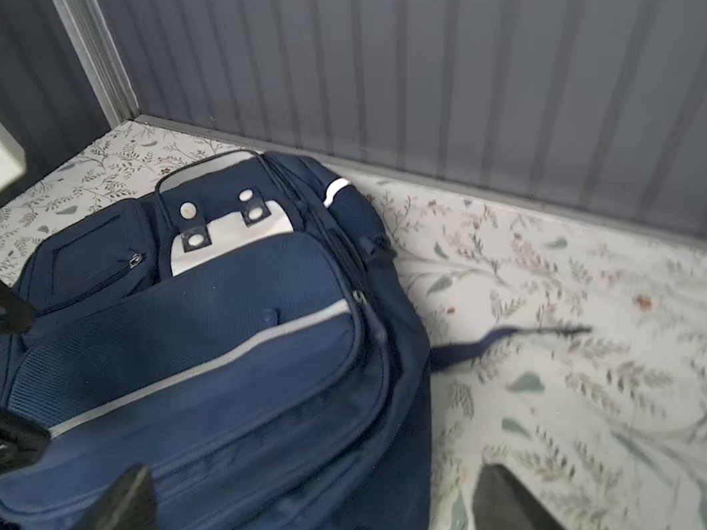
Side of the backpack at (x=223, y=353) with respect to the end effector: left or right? left
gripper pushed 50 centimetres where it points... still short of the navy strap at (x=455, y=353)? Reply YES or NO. NO
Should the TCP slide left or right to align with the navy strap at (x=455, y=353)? right
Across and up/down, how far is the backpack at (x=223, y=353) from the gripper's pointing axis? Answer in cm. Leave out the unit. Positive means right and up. [-7.2, -11.6]
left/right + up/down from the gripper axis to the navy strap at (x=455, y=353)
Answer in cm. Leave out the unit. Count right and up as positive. [11.5, -18.2]
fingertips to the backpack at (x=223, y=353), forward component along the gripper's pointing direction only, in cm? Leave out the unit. 18.1
